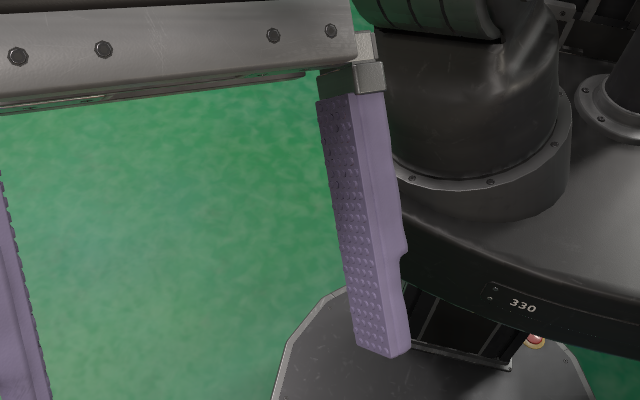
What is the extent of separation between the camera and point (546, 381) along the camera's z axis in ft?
3.615

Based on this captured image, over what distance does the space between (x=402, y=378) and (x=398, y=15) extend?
83.2 centimetres

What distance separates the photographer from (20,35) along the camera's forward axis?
0.150 metres

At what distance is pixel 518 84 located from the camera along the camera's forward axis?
1.260 ft

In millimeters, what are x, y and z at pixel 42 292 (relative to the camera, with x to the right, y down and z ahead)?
(-641, 214, 1398)

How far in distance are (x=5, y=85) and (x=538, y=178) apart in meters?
0.370

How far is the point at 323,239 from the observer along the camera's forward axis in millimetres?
1565

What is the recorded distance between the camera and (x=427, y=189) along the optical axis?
44.2cm

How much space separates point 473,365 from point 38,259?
1.028 meters

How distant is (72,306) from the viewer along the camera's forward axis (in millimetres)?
1383

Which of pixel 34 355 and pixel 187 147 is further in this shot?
pixel 187 147

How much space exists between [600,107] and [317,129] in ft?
4.311

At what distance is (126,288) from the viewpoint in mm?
1425

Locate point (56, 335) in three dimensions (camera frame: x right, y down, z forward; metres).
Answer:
(-0.581, 0.299, 1.336)

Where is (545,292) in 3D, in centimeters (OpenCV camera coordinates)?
(16.4, 6.7, 44.0)

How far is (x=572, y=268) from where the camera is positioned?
434 mm

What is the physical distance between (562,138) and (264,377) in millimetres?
1022

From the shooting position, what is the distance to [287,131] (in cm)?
180.2

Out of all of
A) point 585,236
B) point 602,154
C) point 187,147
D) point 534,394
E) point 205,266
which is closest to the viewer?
point 585,236

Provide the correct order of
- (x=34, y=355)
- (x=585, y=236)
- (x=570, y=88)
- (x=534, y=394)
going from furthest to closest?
(x=534, y=394) > (x=570, y=88) > (x=585, y=236) > (x=34, y=355)

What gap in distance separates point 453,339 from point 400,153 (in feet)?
2.339

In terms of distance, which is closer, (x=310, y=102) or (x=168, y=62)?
(x=168, y=62)

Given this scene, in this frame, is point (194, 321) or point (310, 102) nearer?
point (194, 321)
